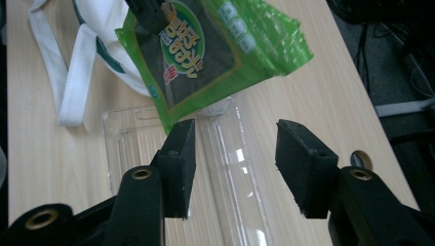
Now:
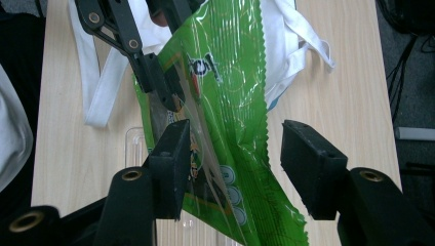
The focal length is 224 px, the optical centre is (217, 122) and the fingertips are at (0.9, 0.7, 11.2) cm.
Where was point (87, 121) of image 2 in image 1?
[62, 120]
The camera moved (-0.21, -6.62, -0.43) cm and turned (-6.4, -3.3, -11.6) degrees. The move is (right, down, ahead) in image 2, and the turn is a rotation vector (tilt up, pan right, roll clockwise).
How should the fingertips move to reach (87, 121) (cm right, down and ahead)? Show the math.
Match in image 1: (62, 120)
Lens distortion: small
Corrected for the turn = (62, 120) rotated by (6.4, 3.3, 11.6) degrees = (84, 66)
Shift in y = 66 - 121 = -55 px
Pixels from centre = 66 - 122 = -56 px
Depth = (focal length * move down - pixels from centre * move ahead) / shift = (224 * (-6.62) - (-56) * (-0.43)) / (-55) = (-1482.88 - 24.08) / (-55) = -1506.96 / (-55) = 27.4 cm
Right of the camera = (x - centre x) * depth / focal length = (87 - 217) * 27.4 / 224 = -15.9 cm
Down from the camera = (y - centre y) * depth / focal length = (121 - 122) * 27.4 / 224 = -0.1 cm
From the fingertips = (right, down, depth) - fingertips = (-15.9, -0.1, 27.4) - (0.9, 0.7, 11.2) = (-16.8, -0.8, 16.2) cm
Between the fingers? no
